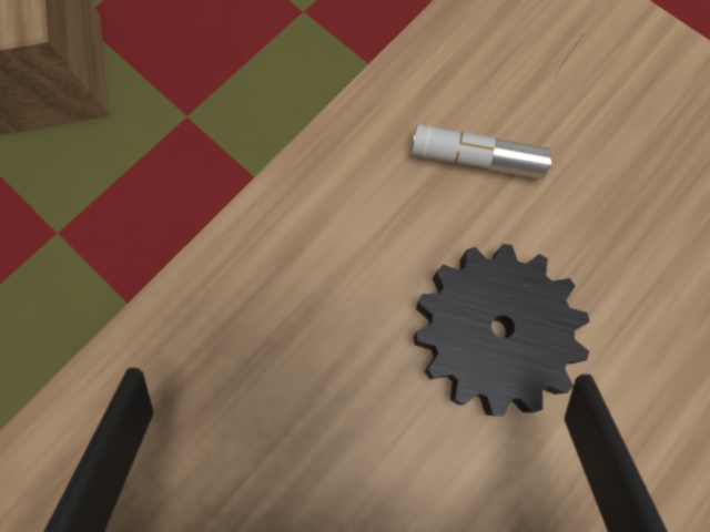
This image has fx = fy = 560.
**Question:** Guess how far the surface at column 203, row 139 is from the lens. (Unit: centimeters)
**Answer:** Depth: 19.3 centimeters.

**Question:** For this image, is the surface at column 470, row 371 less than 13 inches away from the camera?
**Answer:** Yes.

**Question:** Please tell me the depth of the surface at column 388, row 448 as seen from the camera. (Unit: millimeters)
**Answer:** The depth is 167 millimeters.

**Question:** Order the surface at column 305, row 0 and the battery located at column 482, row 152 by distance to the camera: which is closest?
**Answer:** The battery located at column 482, row 152, I think.

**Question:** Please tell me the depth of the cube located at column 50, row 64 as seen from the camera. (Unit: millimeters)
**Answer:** It's 165 millimeters away.

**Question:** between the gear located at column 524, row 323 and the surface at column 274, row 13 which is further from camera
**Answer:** Probably the surface at column 274, row 13.

